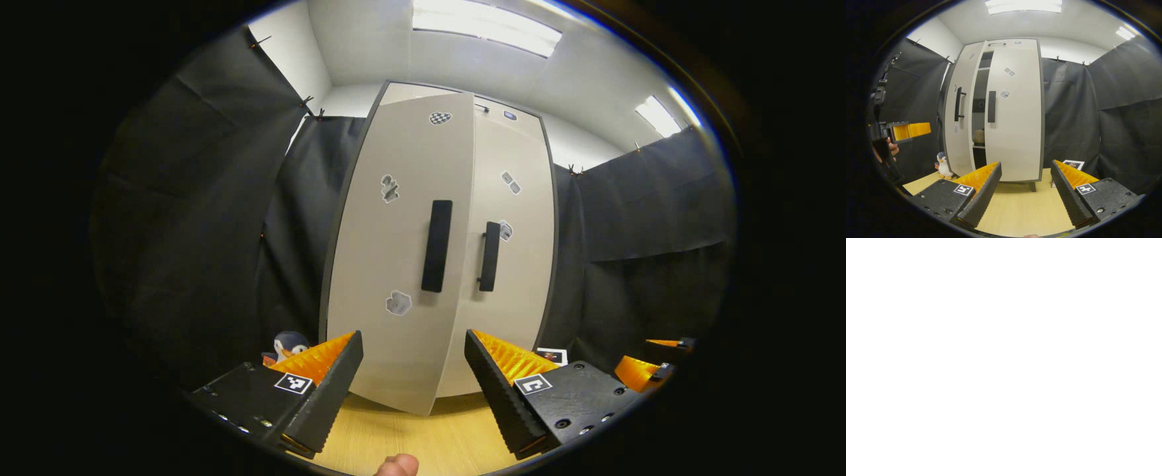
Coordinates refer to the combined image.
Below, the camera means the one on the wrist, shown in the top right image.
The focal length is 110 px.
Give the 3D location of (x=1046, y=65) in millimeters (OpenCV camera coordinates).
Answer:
(483, -739, 1056)

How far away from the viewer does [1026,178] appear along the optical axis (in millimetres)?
427

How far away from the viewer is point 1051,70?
1037 mm

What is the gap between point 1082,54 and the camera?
991 millimetres

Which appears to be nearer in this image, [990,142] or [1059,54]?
[990,142]

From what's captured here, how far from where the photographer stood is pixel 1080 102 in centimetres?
92.3

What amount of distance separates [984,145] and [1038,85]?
0.400m

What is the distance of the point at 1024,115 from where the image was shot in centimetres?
44.2

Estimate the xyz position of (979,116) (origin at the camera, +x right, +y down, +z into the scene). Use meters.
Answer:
(-0.191, -0.022, 0.793)

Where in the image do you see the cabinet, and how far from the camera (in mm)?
(997,109), 447 mm

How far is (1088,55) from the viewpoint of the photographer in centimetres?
95.6

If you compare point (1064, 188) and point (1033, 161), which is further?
point (1033, 161)

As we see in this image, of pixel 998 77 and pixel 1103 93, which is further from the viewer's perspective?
pixel 1103 93

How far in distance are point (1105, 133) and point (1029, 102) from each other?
98.7 centimetres

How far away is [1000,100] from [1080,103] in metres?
0.976

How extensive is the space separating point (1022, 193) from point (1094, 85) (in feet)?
4.608

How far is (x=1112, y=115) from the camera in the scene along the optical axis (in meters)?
0.603

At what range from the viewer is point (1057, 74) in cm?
101.8
